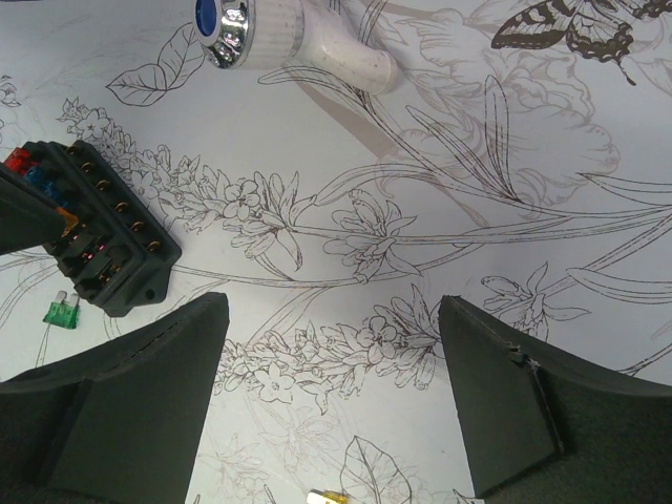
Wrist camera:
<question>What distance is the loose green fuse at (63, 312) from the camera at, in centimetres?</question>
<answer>Roughly 23.2 centimetres from the viewpoint.</answer>
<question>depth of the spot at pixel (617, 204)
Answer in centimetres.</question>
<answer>Maybe 18.2 centimetres.</answer>
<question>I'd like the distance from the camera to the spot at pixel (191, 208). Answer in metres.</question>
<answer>About 0.224 metres.</answer>
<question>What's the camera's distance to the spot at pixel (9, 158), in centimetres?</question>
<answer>The camera is 20.8 centimetres from the spot at pixel (9, 158).</answer>
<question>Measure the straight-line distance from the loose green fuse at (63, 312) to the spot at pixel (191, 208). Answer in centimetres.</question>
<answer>I get 9.6 centimetres.</answer>
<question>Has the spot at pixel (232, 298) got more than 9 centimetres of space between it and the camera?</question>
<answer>Yes</answer>
